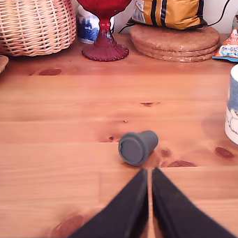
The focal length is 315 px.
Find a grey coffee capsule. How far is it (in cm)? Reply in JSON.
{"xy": [139, 147], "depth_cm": 33.5}
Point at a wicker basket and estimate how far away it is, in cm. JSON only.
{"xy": [15, 19], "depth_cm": 55.4}
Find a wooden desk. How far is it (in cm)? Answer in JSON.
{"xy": [15, 147], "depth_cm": 37.9}
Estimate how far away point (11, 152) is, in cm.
37.1
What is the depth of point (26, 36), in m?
0.572
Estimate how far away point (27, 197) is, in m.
0.313
